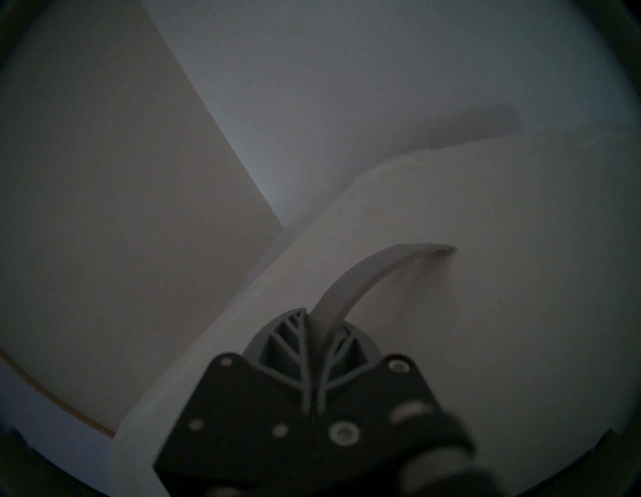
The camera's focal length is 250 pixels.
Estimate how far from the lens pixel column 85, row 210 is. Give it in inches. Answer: It's 11.3 inches away.
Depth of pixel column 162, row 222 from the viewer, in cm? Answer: It's about 37.7 centimetres away.
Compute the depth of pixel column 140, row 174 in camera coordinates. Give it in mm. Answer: Looks like 350 millimetres.
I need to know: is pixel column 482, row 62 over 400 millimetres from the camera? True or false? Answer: false
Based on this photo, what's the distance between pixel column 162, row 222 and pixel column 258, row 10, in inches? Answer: Estimated: 13.8 inches.
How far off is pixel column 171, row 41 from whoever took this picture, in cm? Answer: Its depth is about 36.0 centimetres.
